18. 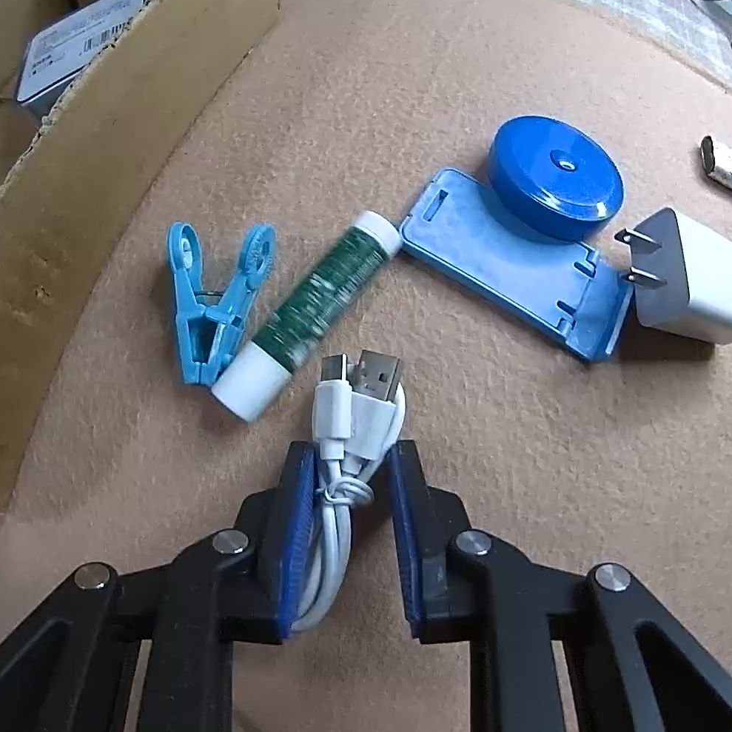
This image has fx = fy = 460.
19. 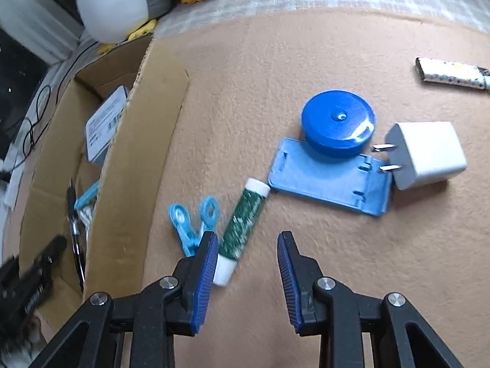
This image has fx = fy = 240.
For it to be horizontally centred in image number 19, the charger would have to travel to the left.
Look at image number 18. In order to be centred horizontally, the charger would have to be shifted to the left.
